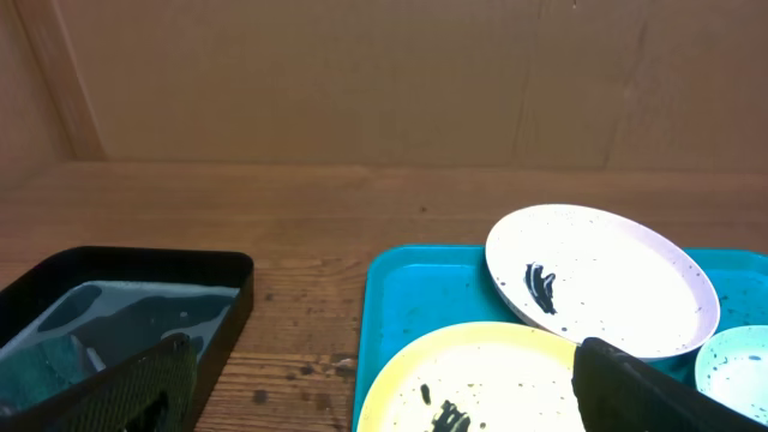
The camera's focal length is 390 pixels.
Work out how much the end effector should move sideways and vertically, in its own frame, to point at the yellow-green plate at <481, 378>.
right by 6.8 centimeters, down by 14.9 centimeters

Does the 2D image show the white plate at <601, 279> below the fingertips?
no

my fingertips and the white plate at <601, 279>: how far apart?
33.5 centimeters

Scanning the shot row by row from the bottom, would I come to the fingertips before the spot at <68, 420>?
no

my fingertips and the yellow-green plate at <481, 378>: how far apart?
20.5 centimeters

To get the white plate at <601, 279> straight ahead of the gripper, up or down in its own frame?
down

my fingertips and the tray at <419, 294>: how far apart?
26.2 centimeters

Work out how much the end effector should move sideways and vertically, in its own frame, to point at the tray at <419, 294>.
right by 3.1 centimeters, down by 14.6 centimeters

